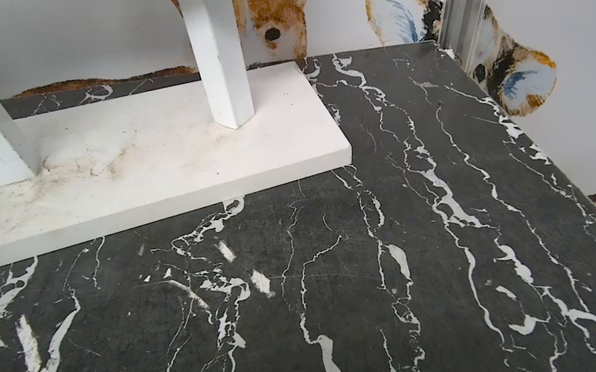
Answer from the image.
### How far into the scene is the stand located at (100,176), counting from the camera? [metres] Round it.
It's about 0.28 metres away.

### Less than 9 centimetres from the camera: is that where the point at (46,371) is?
no

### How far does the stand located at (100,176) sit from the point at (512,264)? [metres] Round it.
It comes to 0.29 metres.

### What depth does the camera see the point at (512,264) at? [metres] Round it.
Close to 0.20 metres.

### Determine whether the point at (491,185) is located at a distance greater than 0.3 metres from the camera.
no

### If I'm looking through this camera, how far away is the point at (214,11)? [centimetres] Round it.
26 centimetres from the camera.

